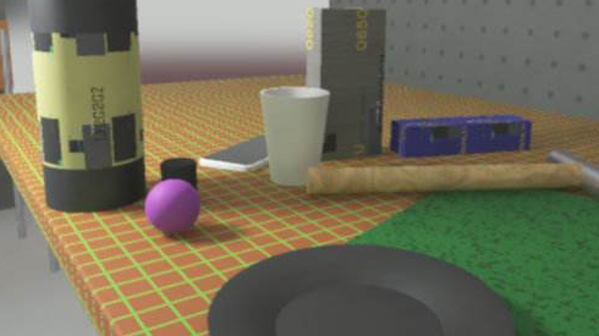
- How far does the cup seen at column 293, row 131 lie from the point of view of this shot, in centimeters?
= 56.4
- Please tell me whether the plate seen at column 361, row 326 or the box seen at column 349, row 77 is farther from the camera.
= box
- Let me know the depth of the ball seen at column 172, row 207. (in centimeters)
= 44.8
- What's the depth to the spot at column 99, row 17, in centimeters?
= 47.5
